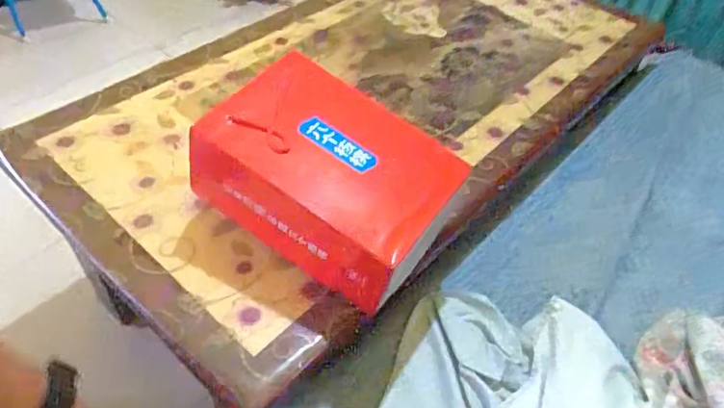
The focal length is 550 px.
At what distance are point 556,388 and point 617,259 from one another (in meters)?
0.357

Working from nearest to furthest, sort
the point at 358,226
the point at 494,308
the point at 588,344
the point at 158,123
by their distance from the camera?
1. the point at 358,226
2. the point at 588,344
3. the point at 494,308
4. the point at 158,123

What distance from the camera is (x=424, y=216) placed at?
751mm

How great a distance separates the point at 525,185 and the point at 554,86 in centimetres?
27.9

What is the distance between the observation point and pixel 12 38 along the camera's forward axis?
90.67 inches

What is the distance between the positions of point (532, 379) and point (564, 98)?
2.053ft

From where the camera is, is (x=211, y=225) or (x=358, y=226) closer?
(x=358, y=226)

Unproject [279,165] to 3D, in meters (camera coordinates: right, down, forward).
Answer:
(-0.115, -0.055, 0.765)

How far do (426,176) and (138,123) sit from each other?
597 mm

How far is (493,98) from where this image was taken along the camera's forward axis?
116.8 centimetres

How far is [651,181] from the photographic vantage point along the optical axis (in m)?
1.187

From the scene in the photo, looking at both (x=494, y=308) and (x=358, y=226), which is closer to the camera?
(x=358, y=226)

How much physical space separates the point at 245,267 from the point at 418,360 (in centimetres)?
30.1

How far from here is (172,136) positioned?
100.9 centimetres

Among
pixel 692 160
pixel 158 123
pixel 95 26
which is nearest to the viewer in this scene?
pixel 158 123

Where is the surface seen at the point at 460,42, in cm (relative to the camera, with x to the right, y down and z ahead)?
(23.5, -38.4, 130.0)

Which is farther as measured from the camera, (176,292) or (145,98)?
(145,98)

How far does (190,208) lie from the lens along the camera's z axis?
2.857ft

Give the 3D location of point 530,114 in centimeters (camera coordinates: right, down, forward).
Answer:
(34.7, -18.4, 112.7)

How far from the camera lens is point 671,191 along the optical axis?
117.7cm

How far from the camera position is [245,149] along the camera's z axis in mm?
768

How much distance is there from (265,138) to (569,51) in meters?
0.854

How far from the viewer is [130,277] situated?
797 mm
